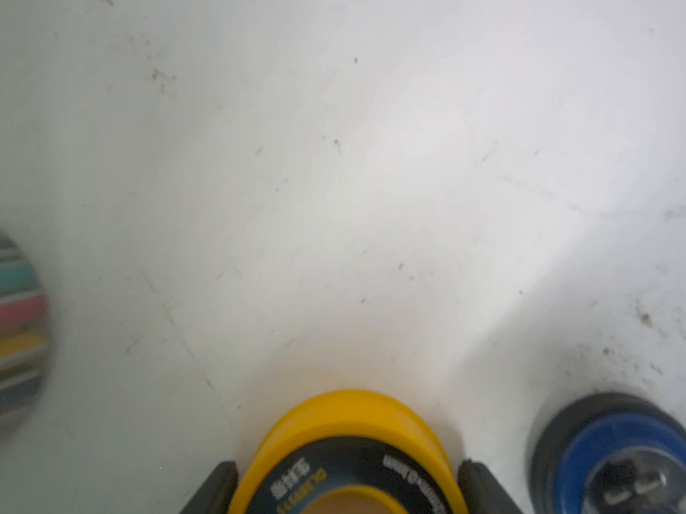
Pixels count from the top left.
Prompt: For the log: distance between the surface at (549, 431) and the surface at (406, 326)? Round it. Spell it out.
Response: Four centimetres.

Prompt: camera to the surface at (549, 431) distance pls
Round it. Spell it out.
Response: Nine centimetres.

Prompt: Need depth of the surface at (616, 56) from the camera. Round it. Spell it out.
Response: Ten centimetres.

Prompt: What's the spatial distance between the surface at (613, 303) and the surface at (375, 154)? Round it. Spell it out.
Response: Seven centimetres.

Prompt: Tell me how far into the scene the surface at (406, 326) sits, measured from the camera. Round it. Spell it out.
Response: Ten centimetres.

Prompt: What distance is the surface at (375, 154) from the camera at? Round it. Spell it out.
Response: Ten centimetres.

